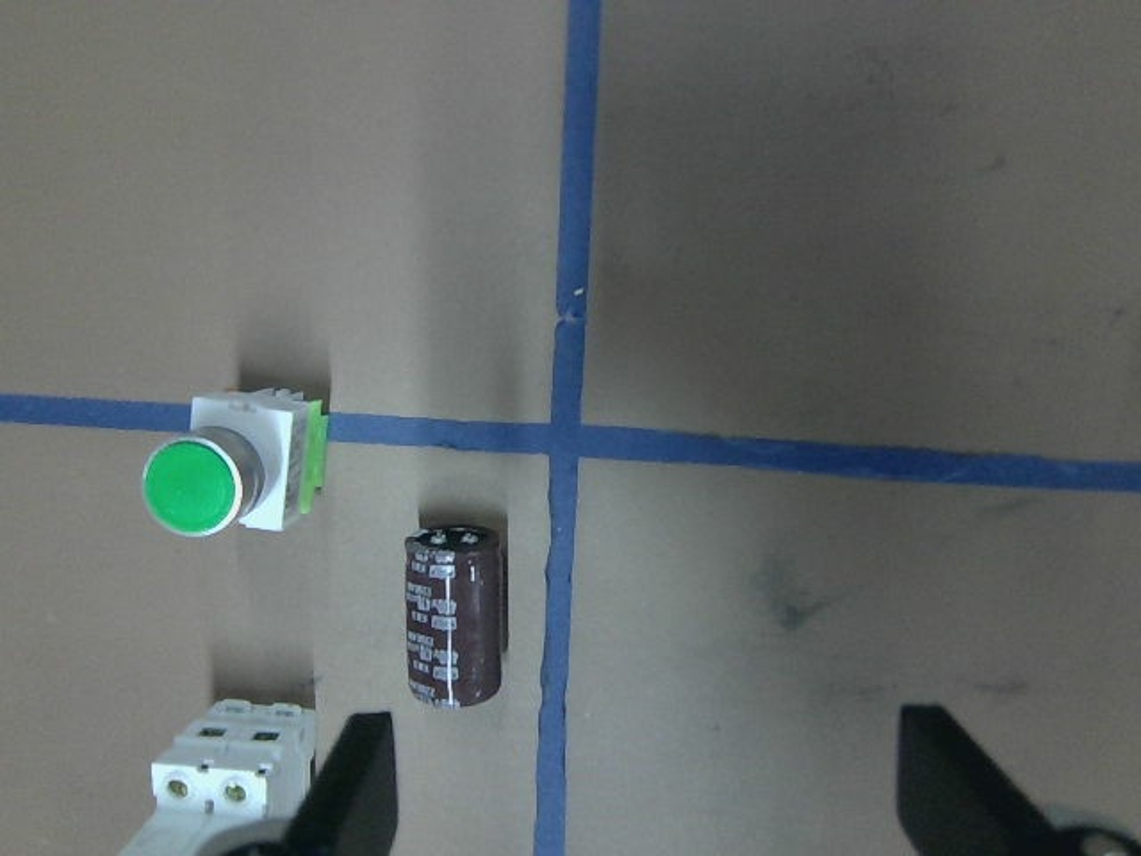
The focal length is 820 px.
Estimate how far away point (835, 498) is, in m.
0.270
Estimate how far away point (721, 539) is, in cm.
27.4
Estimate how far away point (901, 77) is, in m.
0.248
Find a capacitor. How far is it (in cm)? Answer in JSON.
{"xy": [453, 571], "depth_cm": 25.1}
